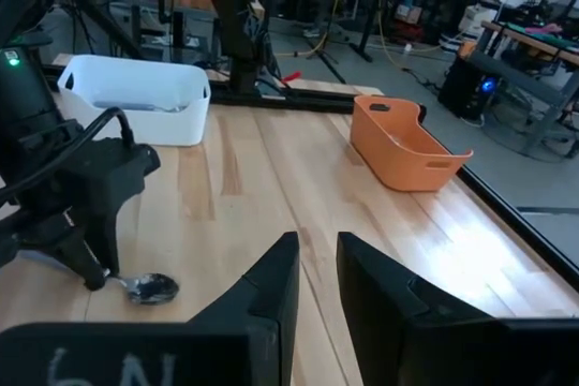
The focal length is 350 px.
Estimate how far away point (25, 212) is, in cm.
26.3
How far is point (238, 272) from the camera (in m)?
0.366
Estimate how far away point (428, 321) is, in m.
0.058
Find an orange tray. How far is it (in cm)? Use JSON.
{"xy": [409, 160], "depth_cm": 51.2}
